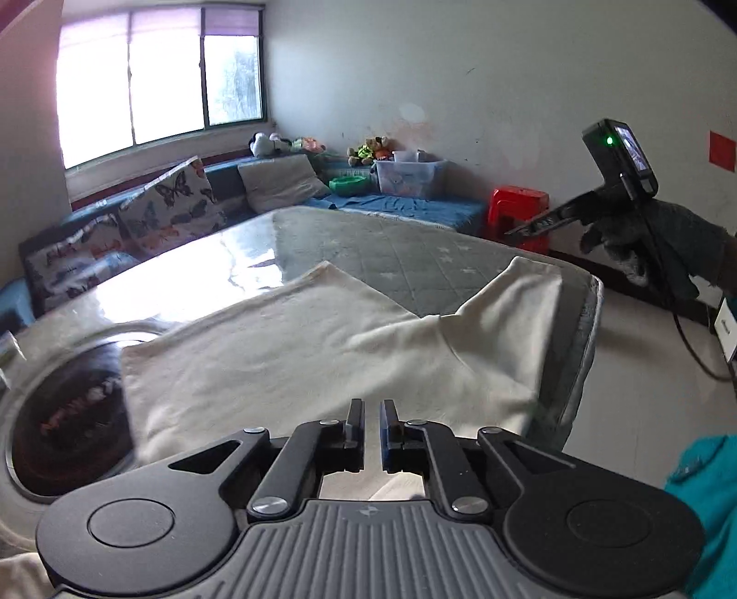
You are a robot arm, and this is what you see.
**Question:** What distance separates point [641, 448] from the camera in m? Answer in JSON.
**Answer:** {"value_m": 0.88}

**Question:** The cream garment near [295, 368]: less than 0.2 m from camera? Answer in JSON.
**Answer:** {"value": false}

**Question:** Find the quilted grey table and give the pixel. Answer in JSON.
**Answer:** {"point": [414, 249]}

